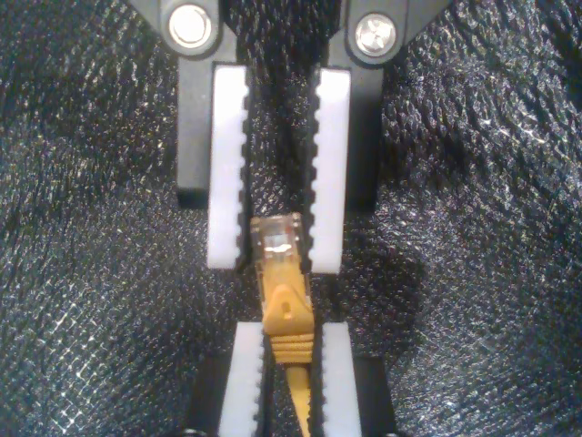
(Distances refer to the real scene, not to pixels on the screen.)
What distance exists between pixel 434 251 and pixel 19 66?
337mm

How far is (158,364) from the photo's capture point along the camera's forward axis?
393 mm

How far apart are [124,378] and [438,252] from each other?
9.36 inches

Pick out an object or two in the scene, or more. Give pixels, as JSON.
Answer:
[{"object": "clear plug", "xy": [277, 239]}]

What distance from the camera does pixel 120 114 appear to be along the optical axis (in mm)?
411

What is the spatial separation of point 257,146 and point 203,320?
0.425ft

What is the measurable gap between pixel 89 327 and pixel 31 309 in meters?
0.048

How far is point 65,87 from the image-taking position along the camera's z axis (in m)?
0.418

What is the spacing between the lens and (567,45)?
0.384 meters

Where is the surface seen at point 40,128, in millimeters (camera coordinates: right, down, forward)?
(-193, -66, 419)

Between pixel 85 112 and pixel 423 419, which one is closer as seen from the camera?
pixel 423 419

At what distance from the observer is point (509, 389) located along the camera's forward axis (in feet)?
1.199

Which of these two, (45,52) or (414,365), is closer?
(414,365)

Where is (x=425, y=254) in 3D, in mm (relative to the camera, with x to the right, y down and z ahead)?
(87, 26, 381)

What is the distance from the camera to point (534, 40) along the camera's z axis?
386 millimetres

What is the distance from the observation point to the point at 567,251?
37.2 cm

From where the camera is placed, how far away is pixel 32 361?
0.409 meters
